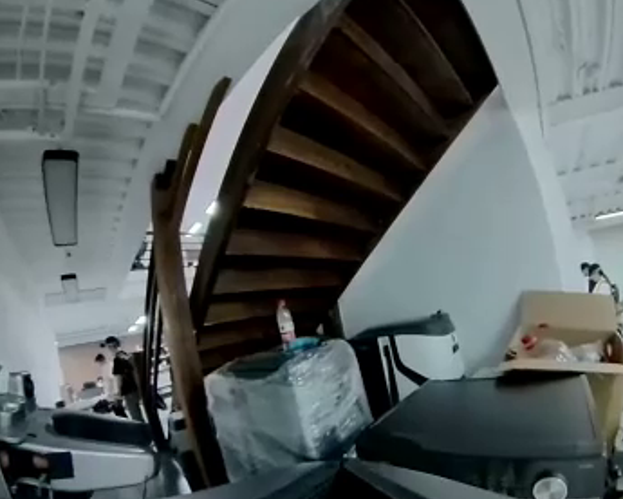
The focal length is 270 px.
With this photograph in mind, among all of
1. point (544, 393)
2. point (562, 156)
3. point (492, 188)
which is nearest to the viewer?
point (544, 393)

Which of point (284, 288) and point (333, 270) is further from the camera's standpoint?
point (333, 270)

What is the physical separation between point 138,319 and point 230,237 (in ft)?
17.836

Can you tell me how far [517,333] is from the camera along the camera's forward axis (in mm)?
1176

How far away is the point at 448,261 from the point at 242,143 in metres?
1.460

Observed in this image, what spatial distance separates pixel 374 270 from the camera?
2168 mm

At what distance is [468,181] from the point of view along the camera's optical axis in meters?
1.723

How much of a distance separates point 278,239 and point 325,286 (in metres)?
0.677

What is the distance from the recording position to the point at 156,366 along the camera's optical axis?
89.93 inches

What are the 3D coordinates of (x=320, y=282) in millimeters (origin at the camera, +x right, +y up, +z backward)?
(66, -253, -2101)

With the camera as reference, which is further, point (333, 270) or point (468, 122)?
point (333, 270)

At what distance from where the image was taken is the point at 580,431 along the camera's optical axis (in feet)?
1.004

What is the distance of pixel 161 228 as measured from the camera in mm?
1736

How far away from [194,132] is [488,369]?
2.302 m

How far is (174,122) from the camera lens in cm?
146.1

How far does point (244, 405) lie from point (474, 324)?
153.6 cm

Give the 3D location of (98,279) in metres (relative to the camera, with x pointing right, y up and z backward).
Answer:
(-3.231, -0.271, -3.718)

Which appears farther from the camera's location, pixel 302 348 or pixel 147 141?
pixel 147 141

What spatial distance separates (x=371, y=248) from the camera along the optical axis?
7.042 feet

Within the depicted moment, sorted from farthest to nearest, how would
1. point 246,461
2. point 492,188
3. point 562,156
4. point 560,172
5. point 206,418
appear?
point 560,172 > point 562,156 > point 492,188 > point 206,418 > point 246,461

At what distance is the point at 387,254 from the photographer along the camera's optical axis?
2099 mm

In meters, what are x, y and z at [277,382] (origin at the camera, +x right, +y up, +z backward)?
(-0.134, -0.467, -0.903)

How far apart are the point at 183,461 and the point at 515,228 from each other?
2860mm
